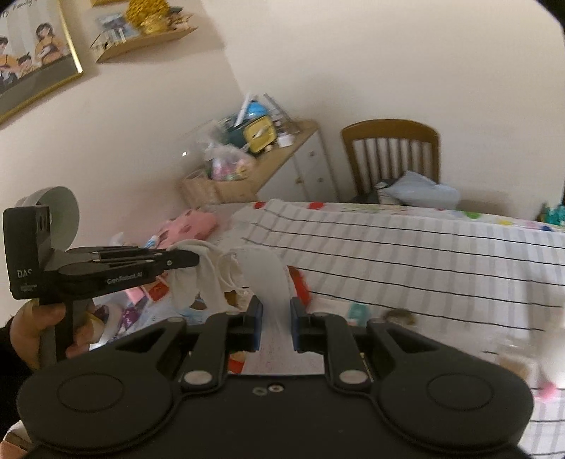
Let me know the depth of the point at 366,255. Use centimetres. around 48.1 centimetres
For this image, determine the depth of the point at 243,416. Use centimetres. around 4.5 centimetres
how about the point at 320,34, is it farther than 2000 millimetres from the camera no
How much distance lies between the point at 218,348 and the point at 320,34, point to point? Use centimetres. around 120.4 centimetres
